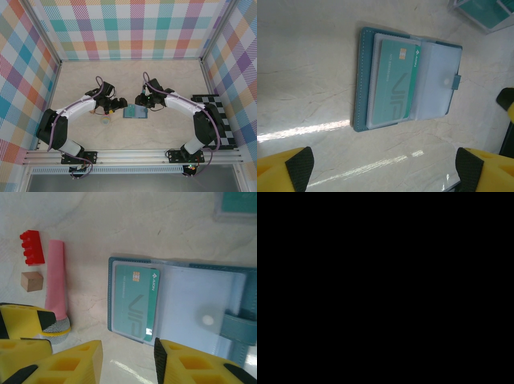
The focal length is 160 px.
(1) From where this photo was taken, how far away is the card seen at [136, 302]?
Solution: Approximately 7.2 inches
(2) What's the range from the camera to the point at [185, 245]?
Solution: Approximately 6.0 inches
(3) Which lies at the greater depth: the pink stick seen at [55, 280] or the wooden cube seen at [32, 280]?
Solution: The wooden cube
